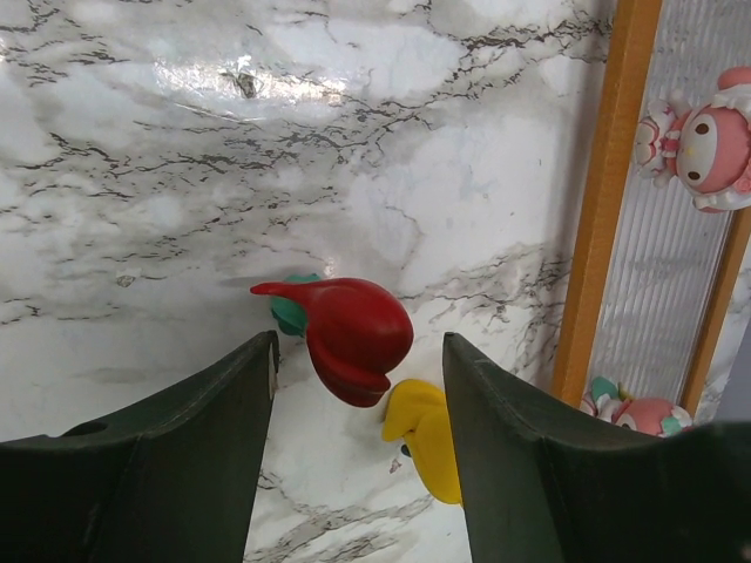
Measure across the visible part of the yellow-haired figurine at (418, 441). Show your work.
Physical size ≈ 4.8 cm
Edge pixels: (408, 380), (426, 487)
Size in the image = √((426 - 408)² + (487 - 380)²) = 109 px
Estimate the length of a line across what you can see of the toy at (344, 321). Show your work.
Physical size ≈ 3.0 cm
Edge pixels: (309, 350), (384, 290)
Size in the image = √((384 - 309)² + (350 - 290)²) = 96 px
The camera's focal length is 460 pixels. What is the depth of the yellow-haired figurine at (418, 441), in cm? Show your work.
Depth = focal length × physical size / size in the image = 460 × 4.8 / 109 = 20.3 cm
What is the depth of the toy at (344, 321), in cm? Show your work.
Depth = focal length × physical size / size in the image = 460 × 3.0 / 96 = 14.4 cm
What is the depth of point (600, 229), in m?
0.22
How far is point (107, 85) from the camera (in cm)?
12.2
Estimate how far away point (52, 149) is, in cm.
12.0
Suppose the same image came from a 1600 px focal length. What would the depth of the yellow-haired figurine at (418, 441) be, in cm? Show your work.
Depth = focal length × physical size / size in the image = 1600 × 4.8 / 109 = 70.5 cm
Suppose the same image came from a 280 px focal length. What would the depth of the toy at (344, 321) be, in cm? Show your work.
Depth = focal length × physical size / size in the image = 280 × 3.0 / 96 = 8.8 cm
